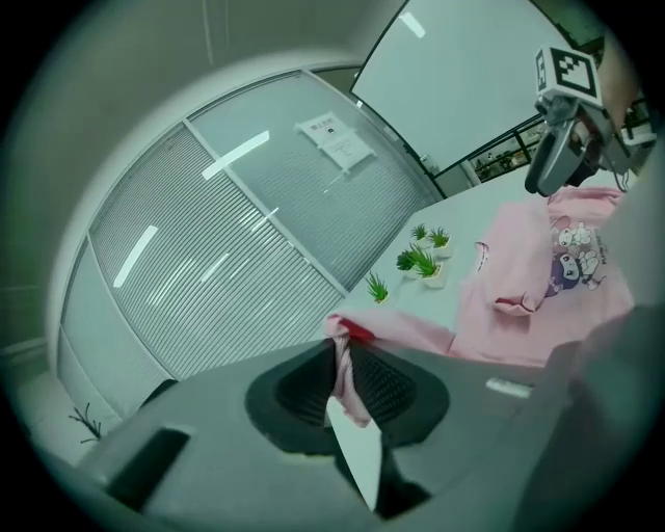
Q1. Tell me the distance from the viewpoint to the pink cloth at (346, 364). Don't guess: give 'NOT_FOUND' if it isn't shown.
A1. 10.6 cm

Q2. Guess how far the spot at (281, 144) is from the lens.
A2. 80.4 cm

